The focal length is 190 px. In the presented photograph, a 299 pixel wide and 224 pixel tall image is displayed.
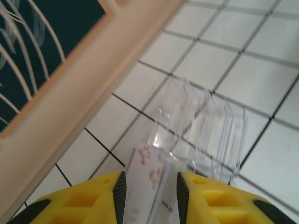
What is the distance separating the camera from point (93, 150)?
37.9 cm

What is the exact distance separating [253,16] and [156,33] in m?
0.213

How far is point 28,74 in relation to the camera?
32.7 cm

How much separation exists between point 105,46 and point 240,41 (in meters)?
0.277

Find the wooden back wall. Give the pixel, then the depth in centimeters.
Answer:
(69,94), 39.8 centimeters

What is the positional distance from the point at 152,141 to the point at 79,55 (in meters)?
0.228

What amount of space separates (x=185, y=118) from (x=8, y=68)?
1.017 feet

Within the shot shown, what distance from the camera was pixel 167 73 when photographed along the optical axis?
0.391 m

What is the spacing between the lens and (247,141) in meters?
0.273

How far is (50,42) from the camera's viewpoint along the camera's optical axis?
0.328 meters

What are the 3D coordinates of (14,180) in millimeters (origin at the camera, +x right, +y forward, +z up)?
(-292, 397, -146)

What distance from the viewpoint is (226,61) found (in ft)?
1.137

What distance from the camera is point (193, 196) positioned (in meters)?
0.067

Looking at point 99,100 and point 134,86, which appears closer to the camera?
point 134,86

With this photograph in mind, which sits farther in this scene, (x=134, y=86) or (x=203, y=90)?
(x=134, y=86)

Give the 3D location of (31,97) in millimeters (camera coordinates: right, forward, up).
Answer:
(-222, 348, 29)

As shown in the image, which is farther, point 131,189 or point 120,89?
point 120,89

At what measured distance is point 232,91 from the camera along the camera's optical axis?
1.039 feet
